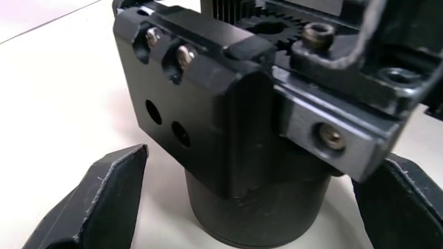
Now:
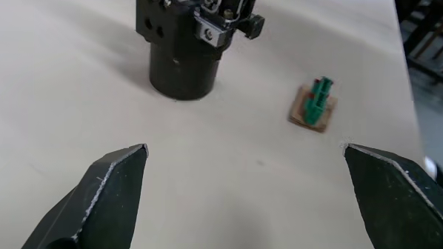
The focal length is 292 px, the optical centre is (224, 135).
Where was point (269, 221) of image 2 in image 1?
out of view
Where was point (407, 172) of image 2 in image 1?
on the gripper
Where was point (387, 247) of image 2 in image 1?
on the gripper
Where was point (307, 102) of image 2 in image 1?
out of view
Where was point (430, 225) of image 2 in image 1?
on the gripper
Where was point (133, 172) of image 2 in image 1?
on the gripper
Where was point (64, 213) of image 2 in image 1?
on the gripper
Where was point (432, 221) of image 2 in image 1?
on the gripper
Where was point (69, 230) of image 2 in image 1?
on the gripper
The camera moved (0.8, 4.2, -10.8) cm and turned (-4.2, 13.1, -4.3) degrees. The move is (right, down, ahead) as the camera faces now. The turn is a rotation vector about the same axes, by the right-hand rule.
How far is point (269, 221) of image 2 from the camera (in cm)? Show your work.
Same point in image 1: out of view, so can't triangulate
Estimated depth ≈ 14.8 cm
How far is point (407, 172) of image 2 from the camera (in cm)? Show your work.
Same point in image 1: it moves with the camera, so can't triangulate
Estimated depth ≈ 7.2 cm
